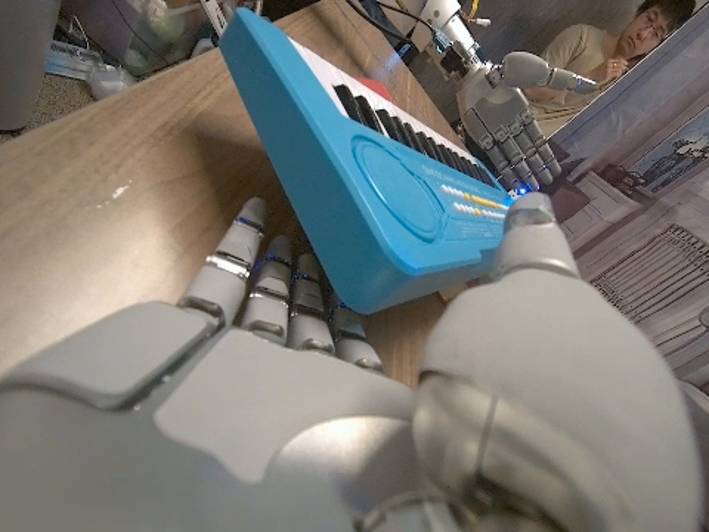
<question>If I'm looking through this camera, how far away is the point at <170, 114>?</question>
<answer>0.198 m</answer>
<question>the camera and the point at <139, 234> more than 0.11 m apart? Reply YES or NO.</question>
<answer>YES</answer>
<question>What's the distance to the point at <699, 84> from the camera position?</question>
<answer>0.746 m</answer>
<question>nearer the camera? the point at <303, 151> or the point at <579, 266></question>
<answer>the point at <303, 151></answer>
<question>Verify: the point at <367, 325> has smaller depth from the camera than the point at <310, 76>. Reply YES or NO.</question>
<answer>NO</answer>
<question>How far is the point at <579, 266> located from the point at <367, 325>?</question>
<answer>0.731 m</answer>
